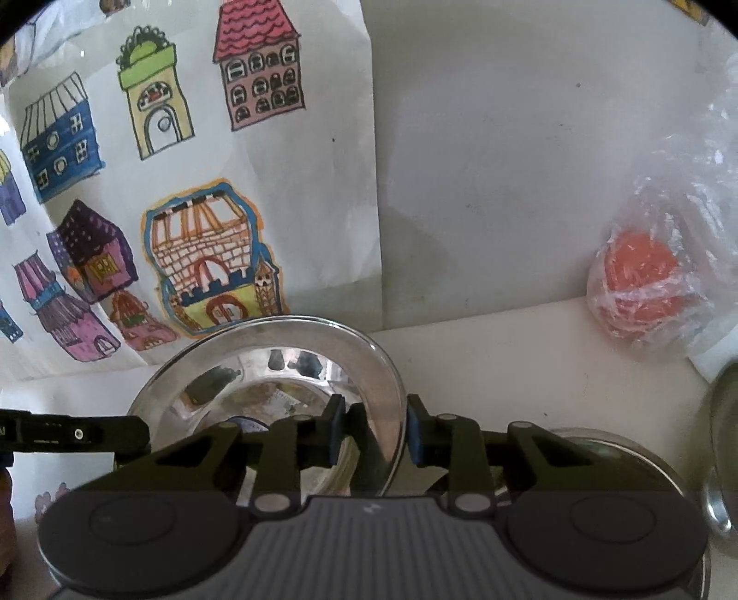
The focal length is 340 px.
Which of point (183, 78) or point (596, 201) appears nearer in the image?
point (183, 78)

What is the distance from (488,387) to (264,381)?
126 mm

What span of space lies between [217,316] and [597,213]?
0.259 m

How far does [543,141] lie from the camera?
0.150m

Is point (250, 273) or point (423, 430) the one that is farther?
point (250, 273)

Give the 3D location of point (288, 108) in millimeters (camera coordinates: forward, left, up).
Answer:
(127, 38, 94)

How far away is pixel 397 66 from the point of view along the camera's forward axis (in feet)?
0.393

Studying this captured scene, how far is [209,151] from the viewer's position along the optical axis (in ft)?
0.439

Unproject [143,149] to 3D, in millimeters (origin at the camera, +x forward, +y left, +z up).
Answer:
(122, 112, 83)

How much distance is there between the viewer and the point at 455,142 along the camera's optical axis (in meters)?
0.150

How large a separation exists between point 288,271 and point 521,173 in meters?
0.143

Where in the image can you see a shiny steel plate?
[276,364]

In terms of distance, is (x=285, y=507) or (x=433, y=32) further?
(x=433, y=32)

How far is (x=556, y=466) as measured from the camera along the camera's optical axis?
0.063 m

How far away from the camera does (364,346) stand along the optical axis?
0.162 m

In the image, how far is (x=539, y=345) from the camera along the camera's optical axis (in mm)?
204

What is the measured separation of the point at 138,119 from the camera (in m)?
0.111

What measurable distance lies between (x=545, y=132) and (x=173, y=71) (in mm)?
186
